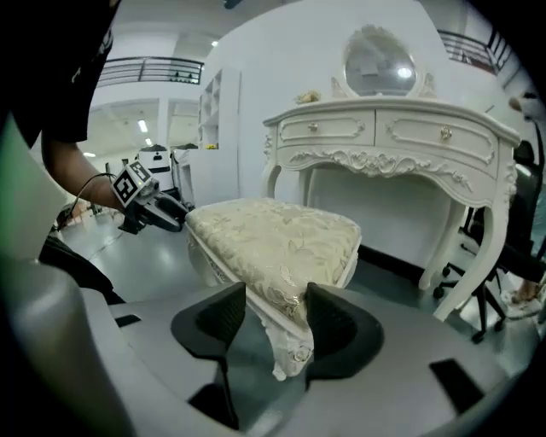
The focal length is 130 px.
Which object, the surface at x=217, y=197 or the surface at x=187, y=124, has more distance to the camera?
surface at x=187, y=124
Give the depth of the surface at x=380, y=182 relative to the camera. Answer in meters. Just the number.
0.60
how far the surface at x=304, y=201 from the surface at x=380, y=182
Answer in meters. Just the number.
0.50
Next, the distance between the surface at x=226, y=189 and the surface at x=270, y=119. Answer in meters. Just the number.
1.33
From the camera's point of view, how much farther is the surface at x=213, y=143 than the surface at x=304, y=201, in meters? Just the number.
0.94
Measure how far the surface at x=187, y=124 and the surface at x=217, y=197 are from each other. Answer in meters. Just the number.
3.92
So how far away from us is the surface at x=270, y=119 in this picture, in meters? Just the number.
0.51
